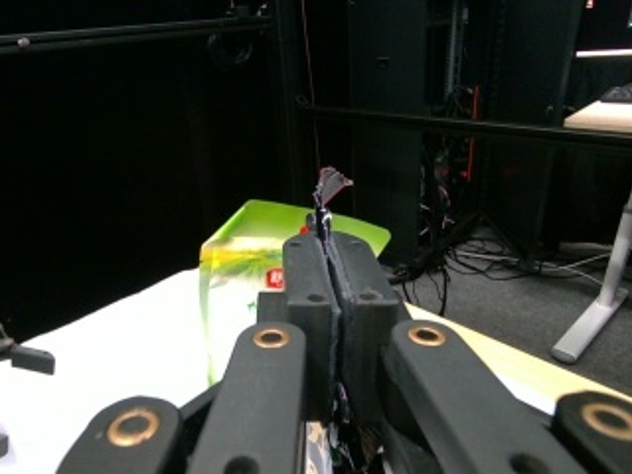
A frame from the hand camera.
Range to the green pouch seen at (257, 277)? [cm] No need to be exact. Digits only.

36

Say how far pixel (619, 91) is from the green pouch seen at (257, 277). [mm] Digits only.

1357

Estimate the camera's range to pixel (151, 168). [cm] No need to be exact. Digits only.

134

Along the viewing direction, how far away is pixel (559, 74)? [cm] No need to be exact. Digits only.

138

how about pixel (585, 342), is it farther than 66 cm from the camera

Yes.

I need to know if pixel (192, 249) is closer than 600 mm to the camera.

No.

